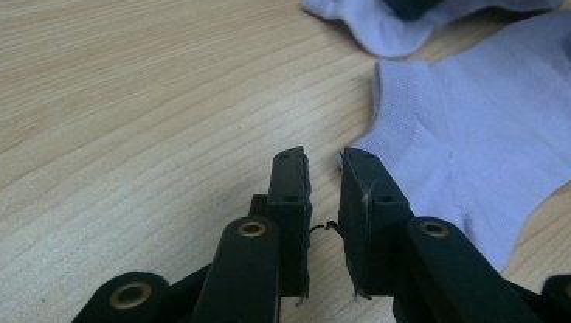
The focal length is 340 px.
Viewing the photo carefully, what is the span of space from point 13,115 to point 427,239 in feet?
0.50

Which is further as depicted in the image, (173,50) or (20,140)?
(173,50)

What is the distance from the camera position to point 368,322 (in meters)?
0.11

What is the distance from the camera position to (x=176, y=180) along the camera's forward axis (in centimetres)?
12.7

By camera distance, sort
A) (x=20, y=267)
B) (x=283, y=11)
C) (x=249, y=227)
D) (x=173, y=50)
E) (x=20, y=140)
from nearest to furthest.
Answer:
(x=249, y=227) < (x=20, y=267) < (x=20, y=140) < (x=173, y=50) < (x=283, y=11)

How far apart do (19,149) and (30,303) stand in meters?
0.06

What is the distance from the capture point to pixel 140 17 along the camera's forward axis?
6.50 inches

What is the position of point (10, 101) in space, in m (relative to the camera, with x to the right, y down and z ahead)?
(-0.108, -0.024, 0.134)

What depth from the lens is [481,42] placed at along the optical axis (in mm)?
185

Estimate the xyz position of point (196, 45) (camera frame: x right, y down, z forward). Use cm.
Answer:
(-4.2, -5.5, 16.1)

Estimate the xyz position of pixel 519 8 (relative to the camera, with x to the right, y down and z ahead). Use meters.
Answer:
(0.142, -0.093, 0.201)

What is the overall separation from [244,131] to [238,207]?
1.33 inches

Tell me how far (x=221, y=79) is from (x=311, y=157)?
2.15 inches

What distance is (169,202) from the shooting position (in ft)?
0.40

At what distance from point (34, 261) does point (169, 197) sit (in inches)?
1.77

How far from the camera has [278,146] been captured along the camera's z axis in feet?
0.46

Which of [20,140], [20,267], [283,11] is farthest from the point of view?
[283,11]

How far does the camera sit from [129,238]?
11.5 centimetres

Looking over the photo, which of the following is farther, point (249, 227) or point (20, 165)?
point (20, 165)

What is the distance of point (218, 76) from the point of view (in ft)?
0.50

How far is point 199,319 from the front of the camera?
4.9cm

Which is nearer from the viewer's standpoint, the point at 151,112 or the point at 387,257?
the point at 387,257
